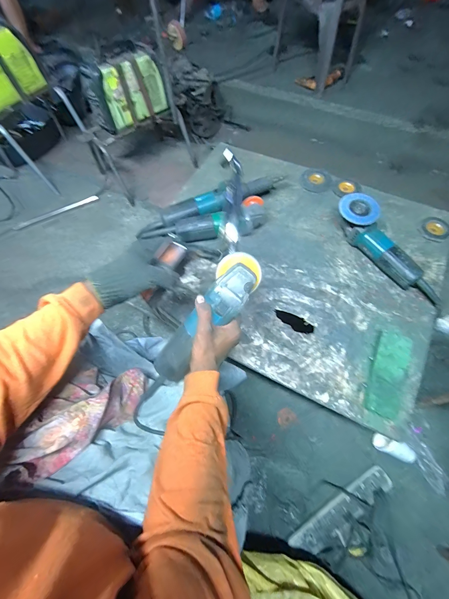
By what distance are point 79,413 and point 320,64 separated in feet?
7.34

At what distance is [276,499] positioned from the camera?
2.628 ft

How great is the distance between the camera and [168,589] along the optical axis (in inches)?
9.92

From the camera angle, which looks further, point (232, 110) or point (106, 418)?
point (232, 110)

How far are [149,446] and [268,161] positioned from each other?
87.9 cm

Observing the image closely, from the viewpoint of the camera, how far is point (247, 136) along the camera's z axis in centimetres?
174.3

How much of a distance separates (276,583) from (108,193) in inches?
58.58

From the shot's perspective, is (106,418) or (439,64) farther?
(439,64)

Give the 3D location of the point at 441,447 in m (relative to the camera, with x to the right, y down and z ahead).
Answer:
(0.735, 0.499, 0.918)

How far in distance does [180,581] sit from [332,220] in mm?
794

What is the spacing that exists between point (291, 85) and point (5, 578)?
2.44 metres

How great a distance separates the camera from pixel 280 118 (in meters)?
1.80

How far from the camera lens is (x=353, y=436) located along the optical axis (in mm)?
894

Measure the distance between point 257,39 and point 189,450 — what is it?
265.9cm

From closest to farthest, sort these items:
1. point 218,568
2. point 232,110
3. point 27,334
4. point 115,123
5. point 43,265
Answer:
point 218,568 < point 27,334 < point 115,123 < point 43,265 < point 232,110

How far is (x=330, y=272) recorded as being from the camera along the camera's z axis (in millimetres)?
705

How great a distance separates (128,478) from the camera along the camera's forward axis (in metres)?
0.41

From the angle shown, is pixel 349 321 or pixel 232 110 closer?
pixel 349 321

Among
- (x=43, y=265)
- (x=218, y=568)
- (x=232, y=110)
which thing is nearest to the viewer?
(x=218, y=568)

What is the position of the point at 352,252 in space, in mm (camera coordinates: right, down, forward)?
(343, -126, 725)

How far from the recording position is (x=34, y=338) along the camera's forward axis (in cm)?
37.2

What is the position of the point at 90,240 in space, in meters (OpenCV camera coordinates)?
(-0.626, -0.275, 1.271)

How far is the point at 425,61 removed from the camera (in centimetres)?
189.7
